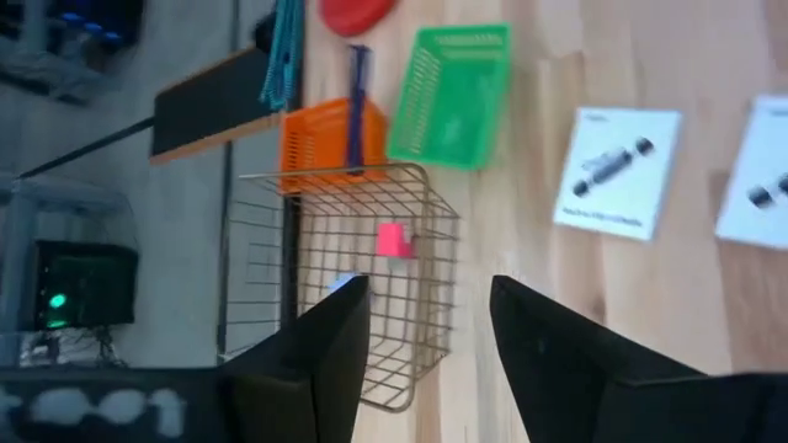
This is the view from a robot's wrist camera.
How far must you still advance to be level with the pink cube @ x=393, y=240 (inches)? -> about 13.1 inches
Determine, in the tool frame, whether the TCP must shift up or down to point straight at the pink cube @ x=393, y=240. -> down
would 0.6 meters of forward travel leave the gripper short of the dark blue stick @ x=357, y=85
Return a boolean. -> false
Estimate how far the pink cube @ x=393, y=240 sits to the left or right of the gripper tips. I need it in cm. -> 1.6 centimeters to the left
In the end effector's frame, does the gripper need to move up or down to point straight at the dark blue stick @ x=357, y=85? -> up
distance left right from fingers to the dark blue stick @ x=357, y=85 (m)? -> 0.059 meters to the left
